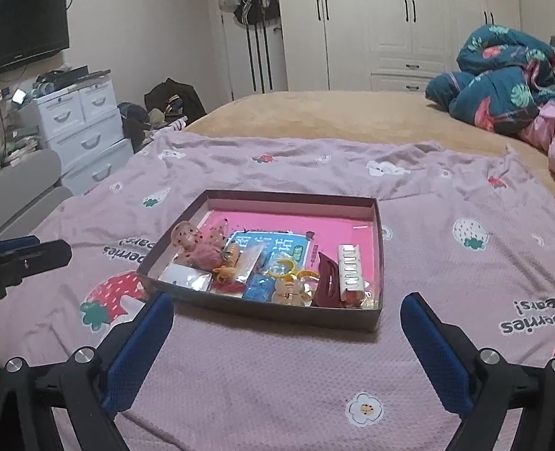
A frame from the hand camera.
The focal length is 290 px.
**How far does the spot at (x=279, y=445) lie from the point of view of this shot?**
19 centimeters.

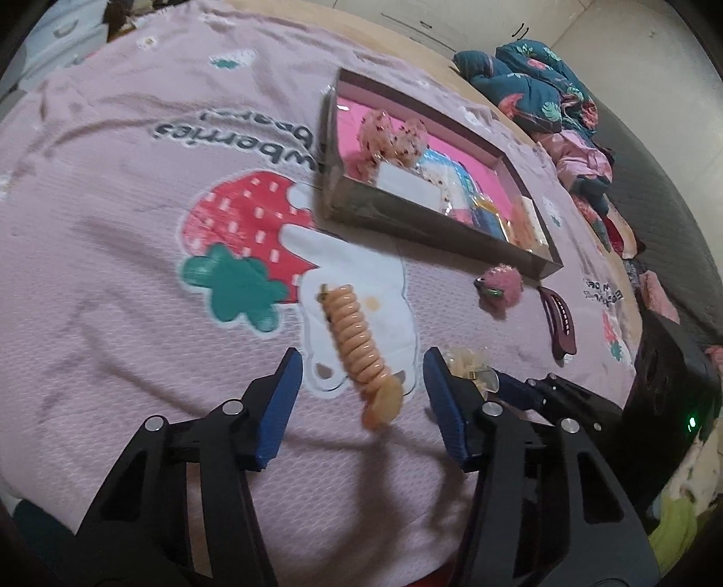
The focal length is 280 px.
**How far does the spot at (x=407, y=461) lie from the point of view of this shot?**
13 centimeters.

